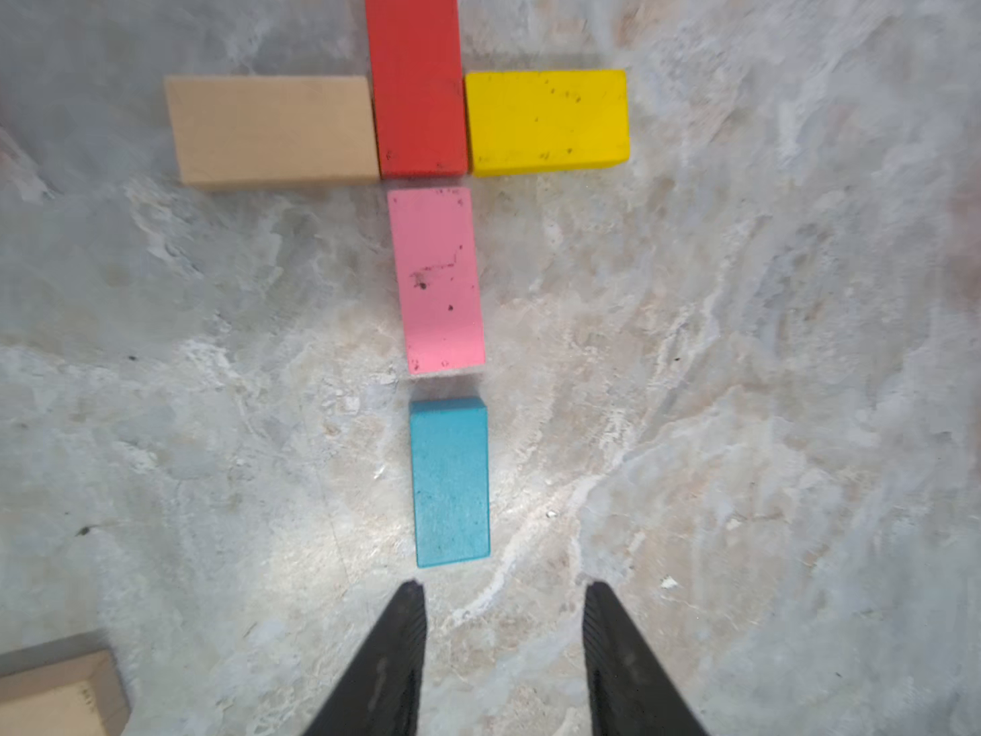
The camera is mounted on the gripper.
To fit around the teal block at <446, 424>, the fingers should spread 29 mm.
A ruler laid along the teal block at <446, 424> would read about 61 mm.
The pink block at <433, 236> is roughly 28 mm across.
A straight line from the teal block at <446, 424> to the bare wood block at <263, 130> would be 109 mm long.
